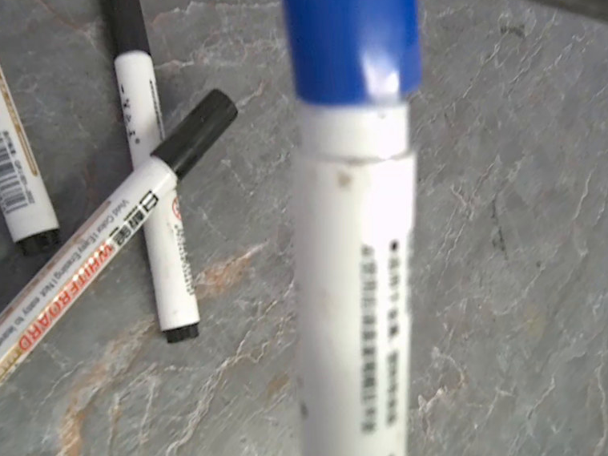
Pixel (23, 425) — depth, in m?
0.184
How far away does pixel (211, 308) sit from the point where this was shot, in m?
0.222
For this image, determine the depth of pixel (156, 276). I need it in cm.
20.3
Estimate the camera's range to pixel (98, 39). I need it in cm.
21.6
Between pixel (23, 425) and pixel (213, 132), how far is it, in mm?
112
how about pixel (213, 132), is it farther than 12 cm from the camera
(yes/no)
yes
